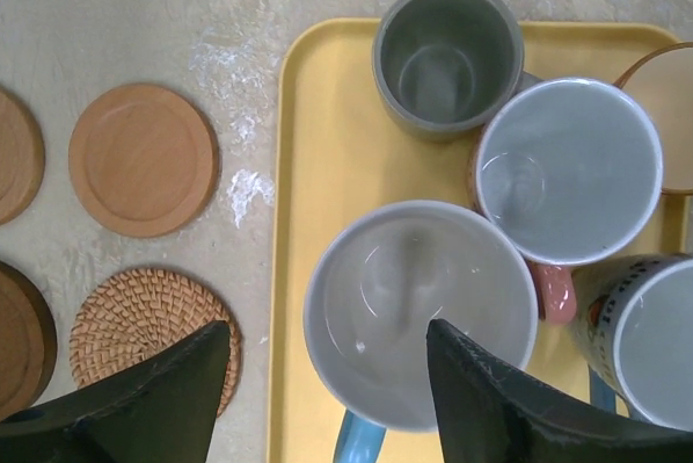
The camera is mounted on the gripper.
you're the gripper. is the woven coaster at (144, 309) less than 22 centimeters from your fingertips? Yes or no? Yes.
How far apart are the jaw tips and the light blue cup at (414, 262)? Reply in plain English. The gap between the jaw tips and the light blue cup is about 11.6 centimeters.
